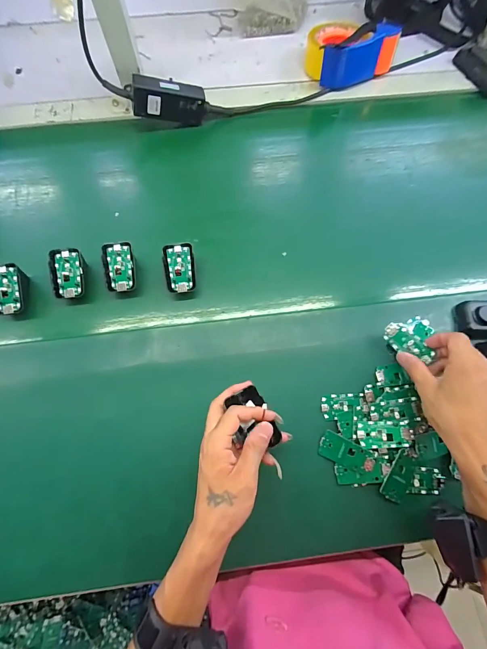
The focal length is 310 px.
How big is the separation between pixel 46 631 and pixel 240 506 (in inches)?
25.09

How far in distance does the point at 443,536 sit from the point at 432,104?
76.3 cm

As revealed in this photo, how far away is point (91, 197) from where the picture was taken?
2.143 feet

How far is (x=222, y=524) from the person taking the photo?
279 millimetres

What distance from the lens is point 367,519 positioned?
0.377m

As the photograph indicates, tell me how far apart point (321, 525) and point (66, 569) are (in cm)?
29.6

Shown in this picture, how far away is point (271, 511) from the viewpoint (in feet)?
1.262

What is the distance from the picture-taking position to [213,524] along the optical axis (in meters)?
0.279

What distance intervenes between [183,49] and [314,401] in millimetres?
728

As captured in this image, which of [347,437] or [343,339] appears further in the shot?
[343,339]

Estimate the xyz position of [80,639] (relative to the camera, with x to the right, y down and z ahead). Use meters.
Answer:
(-0.315, 0.611, 0.608)

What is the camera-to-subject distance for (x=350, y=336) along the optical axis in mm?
438

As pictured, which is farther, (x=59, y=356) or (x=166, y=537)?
(x=59, y=356)

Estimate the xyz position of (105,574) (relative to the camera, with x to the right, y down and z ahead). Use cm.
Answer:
(-15.3, 27.7, 34.8)

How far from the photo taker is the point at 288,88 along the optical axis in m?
0.587

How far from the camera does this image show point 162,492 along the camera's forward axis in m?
0.380

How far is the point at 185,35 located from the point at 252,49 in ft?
0.490

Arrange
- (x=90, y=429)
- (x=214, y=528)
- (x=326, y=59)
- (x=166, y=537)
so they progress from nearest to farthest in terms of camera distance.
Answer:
(x=214, y=528) < (x=166, y=537) < (x=90, y=429) < (x=326, y=59)

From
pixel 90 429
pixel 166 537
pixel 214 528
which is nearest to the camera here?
pixel 214 528

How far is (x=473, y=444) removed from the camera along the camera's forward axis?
12.18 inches

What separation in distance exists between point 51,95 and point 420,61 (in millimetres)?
728

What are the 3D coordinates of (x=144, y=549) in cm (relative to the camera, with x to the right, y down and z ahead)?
(-11.2, 25.4, 35.5)
